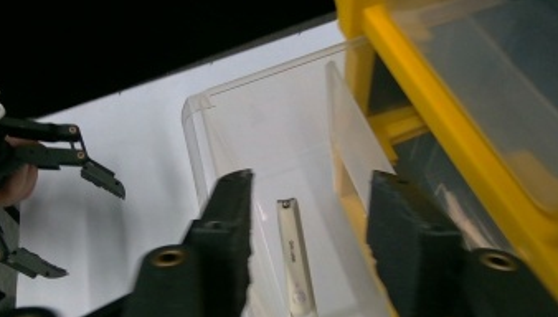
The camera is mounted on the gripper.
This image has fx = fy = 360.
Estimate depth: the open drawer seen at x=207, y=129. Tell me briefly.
17.2 centimeters or so.
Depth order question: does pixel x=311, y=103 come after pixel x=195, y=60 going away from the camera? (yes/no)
No
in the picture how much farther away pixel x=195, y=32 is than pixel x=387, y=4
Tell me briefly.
It's 93.4 centimeters deeper.
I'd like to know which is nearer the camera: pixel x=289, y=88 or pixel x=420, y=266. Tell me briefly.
Going with pixel x=420, y=266.
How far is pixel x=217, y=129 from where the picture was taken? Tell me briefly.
Somewhere near 19.6 centimeters.
